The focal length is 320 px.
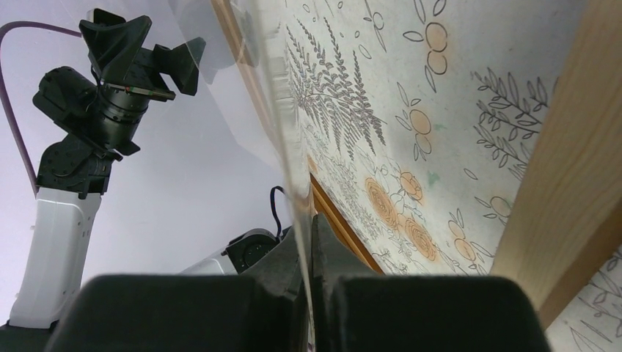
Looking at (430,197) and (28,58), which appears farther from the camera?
(28,58)

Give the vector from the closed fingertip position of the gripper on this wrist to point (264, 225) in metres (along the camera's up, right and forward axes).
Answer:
(-0.102, -0.129, 0.682)

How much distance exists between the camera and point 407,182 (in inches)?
6.41

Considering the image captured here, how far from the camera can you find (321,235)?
0.359ft

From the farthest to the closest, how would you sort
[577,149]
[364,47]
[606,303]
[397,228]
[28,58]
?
[28,58]
[397,228]
[364,47]
[606,303]
[577,149]

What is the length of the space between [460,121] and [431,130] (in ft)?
0.06

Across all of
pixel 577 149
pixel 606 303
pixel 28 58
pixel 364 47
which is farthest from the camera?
pixel 28 58

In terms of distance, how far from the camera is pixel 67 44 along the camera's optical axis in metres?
0.52

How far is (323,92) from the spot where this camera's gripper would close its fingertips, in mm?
103

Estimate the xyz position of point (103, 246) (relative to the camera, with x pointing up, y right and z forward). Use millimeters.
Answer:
(-147, -465, 695)

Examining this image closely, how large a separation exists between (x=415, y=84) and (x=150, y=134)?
2.073 feet

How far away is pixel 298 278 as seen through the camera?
0.242 ft

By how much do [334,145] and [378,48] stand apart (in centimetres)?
13.0

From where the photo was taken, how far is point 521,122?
82 mm

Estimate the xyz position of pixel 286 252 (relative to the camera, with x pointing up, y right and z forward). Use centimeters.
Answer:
(-2.2, -0.8, 9.4)

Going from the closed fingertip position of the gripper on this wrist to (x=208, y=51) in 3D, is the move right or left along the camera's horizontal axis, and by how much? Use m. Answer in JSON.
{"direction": "left", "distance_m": 0.134}

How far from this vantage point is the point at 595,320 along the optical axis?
0.298 feet

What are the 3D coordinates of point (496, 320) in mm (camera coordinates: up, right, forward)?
(-14, 18, 31)

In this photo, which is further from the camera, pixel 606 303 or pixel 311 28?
pixel 311 28

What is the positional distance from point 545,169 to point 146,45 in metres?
0.64

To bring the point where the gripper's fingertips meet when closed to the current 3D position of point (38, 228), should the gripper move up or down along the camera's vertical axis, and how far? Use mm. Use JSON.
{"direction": "down", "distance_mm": 44}

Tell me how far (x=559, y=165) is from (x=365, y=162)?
139mm

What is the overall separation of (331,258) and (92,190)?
0.46 meters

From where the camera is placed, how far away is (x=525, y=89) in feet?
0.25

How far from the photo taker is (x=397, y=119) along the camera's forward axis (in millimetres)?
142

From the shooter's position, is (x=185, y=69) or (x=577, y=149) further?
(x=185, y=69)

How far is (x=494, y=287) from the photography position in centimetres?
3.3
